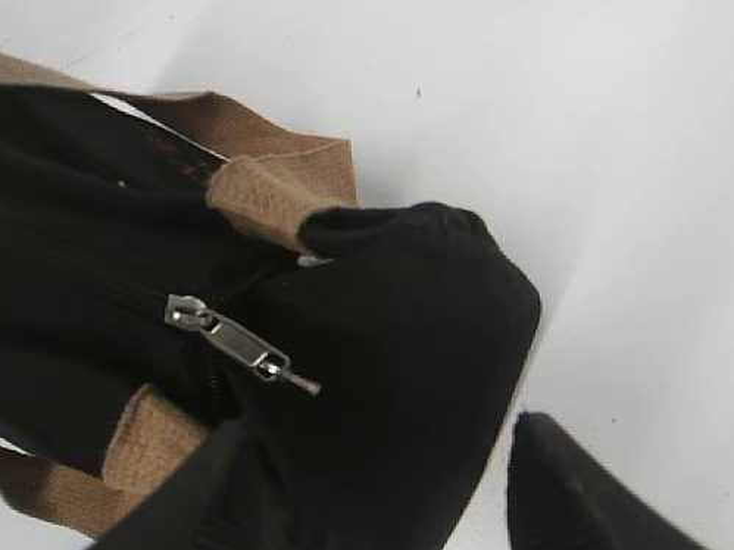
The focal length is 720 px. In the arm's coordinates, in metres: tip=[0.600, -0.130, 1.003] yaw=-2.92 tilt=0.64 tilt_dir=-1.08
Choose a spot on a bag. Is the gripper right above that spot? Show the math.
Bag: at (125, 297)
Where the gripper would land: (469, 466)
Gap right in the image ≈ -0.068 m
Gap up in the image ≈ 0.041 m
Image right, in the arm's axes = (cos(yaw), sin(yaw)) = (cos(-2.92), sin(-2.92)) = (-0.976, -0.220)
Image up, in the arm's axes = (-sin(yaw), cos(yaw)) = (0.220, -0.976)
Move = gap right · image right + gap up · image up = -0.068 · (-0.976, -0.220) + 0.041 · (0.220, -0.976) = (0.075, -0.025) m
Goal = tip + move = (0.600, -0.130) + (0.075, -0.025) = (0.675, -0.155) m
Distance to move = √(0.075² + (-0.025)²) = 0.079 m
Lined up (within 0.02 m)? 0.079 ≥ 0.02, so no
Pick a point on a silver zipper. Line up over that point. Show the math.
Silver zipper: at (187, 312)
Where the gripper would land: (469, 466)
Gap right in the image ≈ -0.051 m
Gap up in the image ≈ 0.037 m
Image right, in the arm's axes = (cos(yaw), sin(yaw)) = (cos(-2.92), sin(-2.92)) = (-0.976, -0.220)
Image up, in the arm's axes = (-sin(yaw), cos(yaw)) = (0.220, -0.976)
Move = gap right · image right + gap up · image up = -0.051 · (-0.976, -0.220) + 0.037 · (0.220, -0.976) = (0.058, -0.025) m
Goal = tip + move = (0.600, -0.130) + (0.058, -0.025) = (0.658, -0.155) m
Distance to move = √(0.058² + (-0.025)²) = 0.063 m
Already lined up (within 0.02 m)? 0.063 ≥ 0.02, so no
